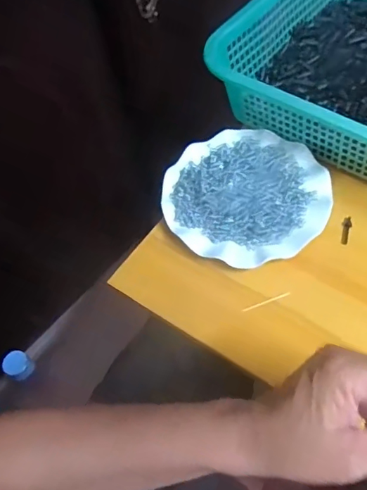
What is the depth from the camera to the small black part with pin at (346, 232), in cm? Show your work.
Edges: (347, 216), (345, 245)
Actual size parallel to the image plane ≈ 3.1 cm
Apparent size = √((347 − 345)² + (245 − 216)²) = 29 px
Focal length ≈ 490 px
Depth = focal length × actual size / apparent size = 490 × 3.1 / 29 = 52.4 cm
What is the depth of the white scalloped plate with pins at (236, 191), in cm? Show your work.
Edges: (160, 201), (333, 201)
Actual size parallel to the image plane ≈ 19.4 cm
Apparent size = 333 − 160 = 173 px
Depth = focal length × actual size / apparent size = 490 × 19.4 / 173 = 54.9 cm
